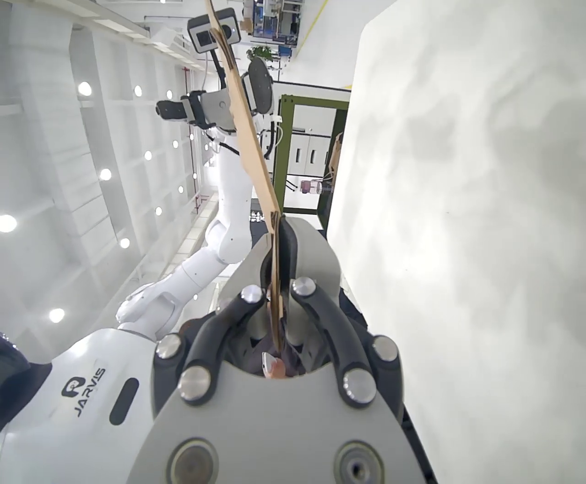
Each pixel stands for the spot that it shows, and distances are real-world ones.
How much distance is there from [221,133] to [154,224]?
6.163 metres

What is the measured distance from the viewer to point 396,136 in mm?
367

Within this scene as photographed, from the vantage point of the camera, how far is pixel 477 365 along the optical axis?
0.208 meters

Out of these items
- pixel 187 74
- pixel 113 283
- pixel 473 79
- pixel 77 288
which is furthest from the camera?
pixel 187 74

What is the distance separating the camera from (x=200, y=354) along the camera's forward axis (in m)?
0.062

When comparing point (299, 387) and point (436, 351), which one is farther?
point (436, 351)

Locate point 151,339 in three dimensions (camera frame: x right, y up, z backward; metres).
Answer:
(-0.289, -0.238, -0.439)

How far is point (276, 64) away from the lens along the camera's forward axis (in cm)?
494.3

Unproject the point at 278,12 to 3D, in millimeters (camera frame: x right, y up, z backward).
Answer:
(-176, 4013, -3822)

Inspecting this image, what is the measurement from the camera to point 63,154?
341.0 centimetres

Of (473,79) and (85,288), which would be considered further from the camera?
(85,288)

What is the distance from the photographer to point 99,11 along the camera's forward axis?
304.8 cm

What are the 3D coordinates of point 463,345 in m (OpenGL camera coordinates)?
(0.201, -0.135, -0.228)

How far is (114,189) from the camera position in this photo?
4.387 meters

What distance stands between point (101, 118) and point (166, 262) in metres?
3.533

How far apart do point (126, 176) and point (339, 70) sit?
467.9cm

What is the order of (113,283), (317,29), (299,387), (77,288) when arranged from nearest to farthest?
(299,387) → (317,29) → (77,288) → (113,283)

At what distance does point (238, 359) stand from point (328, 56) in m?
3.247

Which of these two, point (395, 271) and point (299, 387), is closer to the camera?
point (299, 387)

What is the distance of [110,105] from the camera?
13.094 feet

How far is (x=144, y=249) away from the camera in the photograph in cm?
517.8

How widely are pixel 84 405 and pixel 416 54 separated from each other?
71.8 cm

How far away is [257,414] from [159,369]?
33 millimetres
